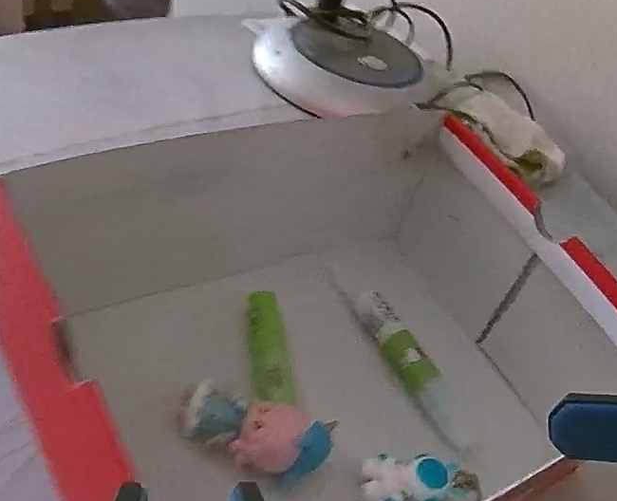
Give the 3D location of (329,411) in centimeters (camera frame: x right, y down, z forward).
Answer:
(1.2, 8.4, 36.9)

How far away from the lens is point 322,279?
0.441m

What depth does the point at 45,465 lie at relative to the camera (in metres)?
0.302

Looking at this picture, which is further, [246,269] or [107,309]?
[246,269]

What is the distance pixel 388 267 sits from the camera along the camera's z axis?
0.466 metres

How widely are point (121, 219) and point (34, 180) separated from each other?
57mm

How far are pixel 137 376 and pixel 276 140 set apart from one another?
0.462 feet

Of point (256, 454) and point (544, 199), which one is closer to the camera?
point (256, 454)

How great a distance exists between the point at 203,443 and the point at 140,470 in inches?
1.30

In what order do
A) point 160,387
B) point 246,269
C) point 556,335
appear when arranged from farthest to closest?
point 246,269
point 556,335
point 160,387

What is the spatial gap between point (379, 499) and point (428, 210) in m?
0.198

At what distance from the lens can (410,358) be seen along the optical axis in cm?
39.1

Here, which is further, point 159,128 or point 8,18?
point 8,18

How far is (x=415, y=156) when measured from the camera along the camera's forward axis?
1.445ft

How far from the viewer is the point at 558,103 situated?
2.336 feet

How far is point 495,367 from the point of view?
0.429 m

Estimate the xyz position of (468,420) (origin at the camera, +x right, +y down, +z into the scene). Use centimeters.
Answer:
(9.3, 9.5, 39.2)

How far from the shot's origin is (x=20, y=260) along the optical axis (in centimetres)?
25.7

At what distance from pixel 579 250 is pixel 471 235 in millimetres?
78

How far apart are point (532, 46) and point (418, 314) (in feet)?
1.362

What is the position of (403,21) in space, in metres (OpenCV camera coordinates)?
(0.118, -0.269, 0.804)

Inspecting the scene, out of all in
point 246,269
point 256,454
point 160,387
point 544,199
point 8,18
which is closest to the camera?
point 256,454

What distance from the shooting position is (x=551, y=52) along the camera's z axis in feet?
2.298
